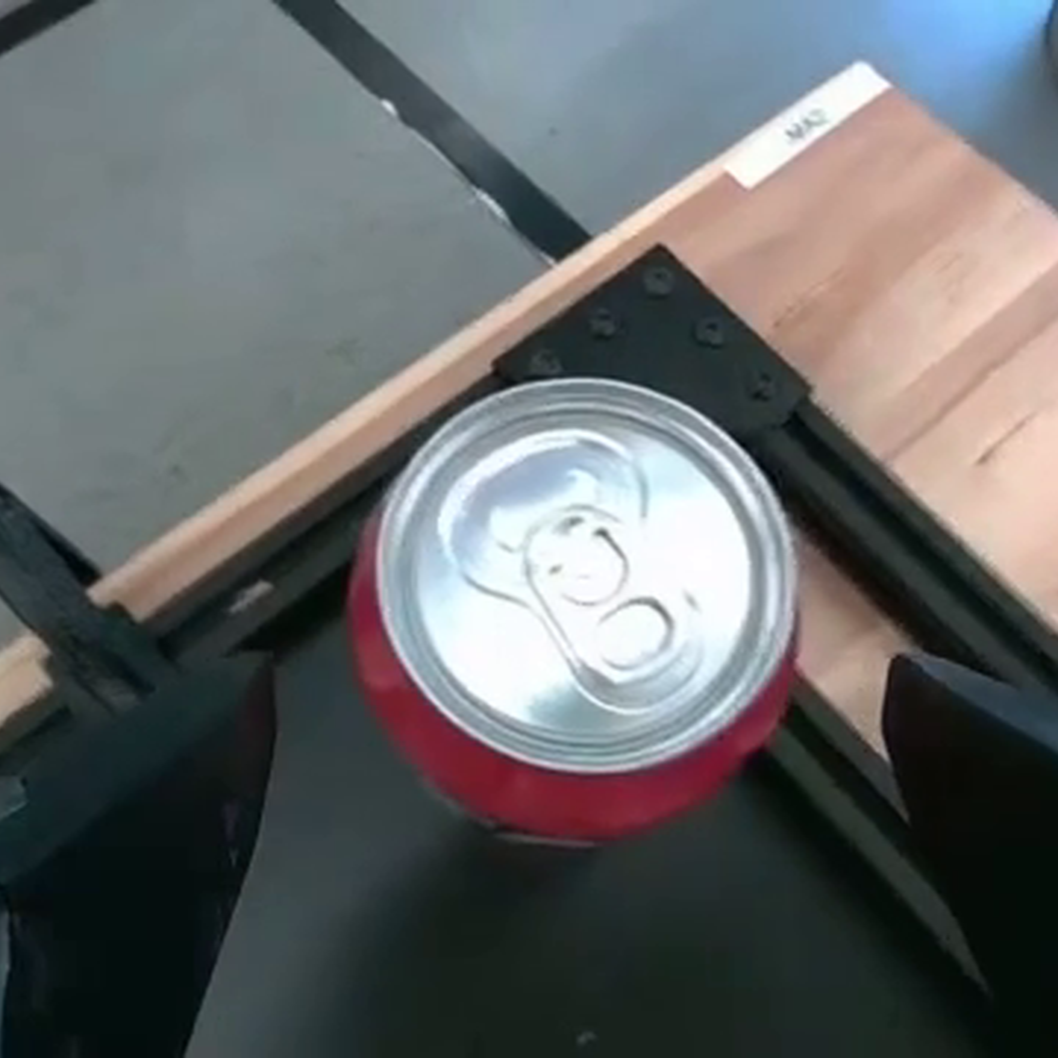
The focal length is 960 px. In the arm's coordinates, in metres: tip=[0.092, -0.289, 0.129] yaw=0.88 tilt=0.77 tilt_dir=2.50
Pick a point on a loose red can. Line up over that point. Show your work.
Loose red can: pixel (571, 601)
Where the gripper would land: (577, 703)
Gap right in the picture ≈ 0.000 m
Gap up in the picture ≈ 0.012 m
Picture right, in the arm's axes = (cos(yaw), sin(yaw)) = (cos(0.88), sin(0.88)) = (0.637, 0.771)
Picture up, in the arm's axes = (-sin(yaw), cos(yaw)) = (-0.771, 0.637)
Move = gap right × picture right + gap up × picture up = 0.000 × (0.637, 0.771) + 0.012 × (-0.771, 0.637) = (-0.009, 0.008) m
Goal = tip + move = (0.092, -0.289) + (-0.009, 0.008) = (0.083, -0.281) m
Distance to move = √((-0.009)² + 0.008²) = 0.012 m
Lined up before the move (within 0.02 m)? 0.012 < 0.02, so yes
